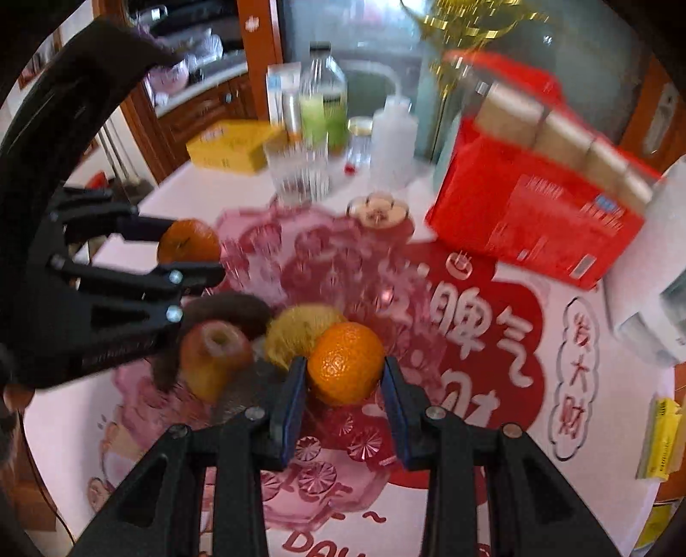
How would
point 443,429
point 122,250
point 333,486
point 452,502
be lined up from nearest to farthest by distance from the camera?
point 452,502 < point 443,429 < point 333,486 < point 122,250

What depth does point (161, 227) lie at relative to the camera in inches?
5.46

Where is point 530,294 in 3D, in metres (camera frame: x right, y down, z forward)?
(0.232, 0.000, 0.268)

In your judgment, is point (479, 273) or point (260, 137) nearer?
point (479, 273)

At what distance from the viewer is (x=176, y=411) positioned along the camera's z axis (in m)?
0.17

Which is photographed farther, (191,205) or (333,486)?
(191,205)

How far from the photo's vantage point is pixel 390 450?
0.14m

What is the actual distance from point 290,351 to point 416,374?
8.9cm

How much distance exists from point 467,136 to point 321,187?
8.05 inches

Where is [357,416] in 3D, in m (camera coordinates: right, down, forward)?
(0.010, 0.094, 0.188)

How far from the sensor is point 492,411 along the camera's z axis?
8.14 inches

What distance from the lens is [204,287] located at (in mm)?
139

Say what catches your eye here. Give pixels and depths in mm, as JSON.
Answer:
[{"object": "red printed mat", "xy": [472, 343], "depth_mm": 242}, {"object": "apple", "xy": [215, 360], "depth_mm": 170}, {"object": "yellow fruit", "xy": [300, 332], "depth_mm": 179}]

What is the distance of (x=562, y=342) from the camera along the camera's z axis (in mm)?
234

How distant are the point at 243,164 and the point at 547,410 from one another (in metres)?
0.54

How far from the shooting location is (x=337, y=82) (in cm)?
28.7

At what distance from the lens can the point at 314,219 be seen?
0.785 ft

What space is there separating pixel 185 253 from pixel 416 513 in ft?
0.89
